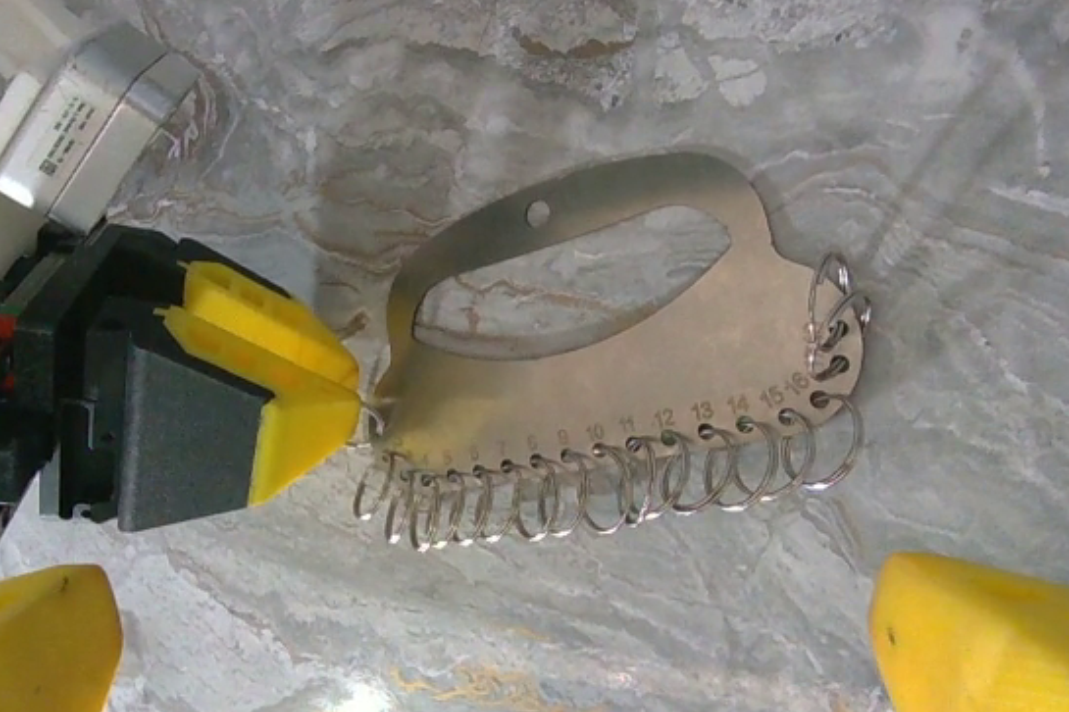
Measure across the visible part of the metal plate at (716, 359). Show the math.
Real span ≈ 7.7 cm
Edges: (595, 168), (623, 441)
Span in pixels = √((623 − 595)² + (441 − 168)²) = 274 px
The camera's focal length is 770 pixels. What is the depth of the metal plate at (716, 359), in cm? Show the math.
Depth = focal length × real span / span in pixels = 770 × 7.7 / 274 = 21.6 cm
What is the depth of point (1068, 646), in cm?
6.8
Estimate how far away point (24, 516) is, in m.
0.369
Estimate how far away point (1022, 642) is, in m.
0.070
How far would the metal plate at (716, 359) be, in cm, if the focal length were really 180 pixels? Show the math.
Depth = focal length × real span / span in pixels = 180 × 7.7 / 274 = 5.1 cm
